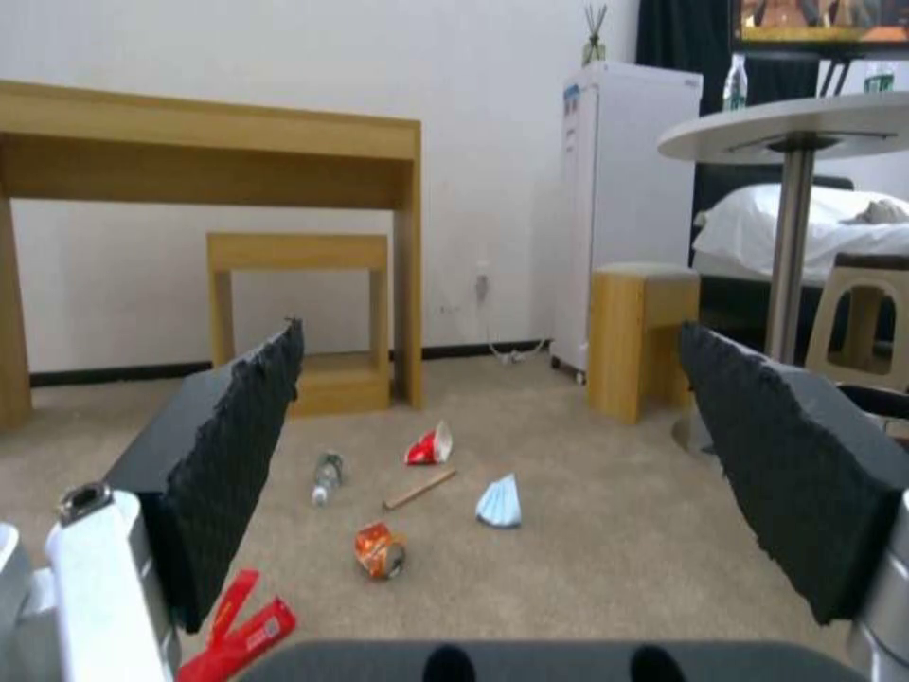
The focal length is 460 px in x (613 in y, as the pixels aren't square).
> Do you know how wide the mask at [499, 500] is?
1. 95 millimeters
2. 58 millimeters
1
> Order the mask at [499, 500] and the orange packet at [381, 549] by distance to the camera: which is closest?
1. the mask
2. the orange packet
2
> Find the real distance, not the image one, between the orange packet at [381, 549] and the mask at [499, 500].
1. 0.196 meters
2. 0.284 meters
2
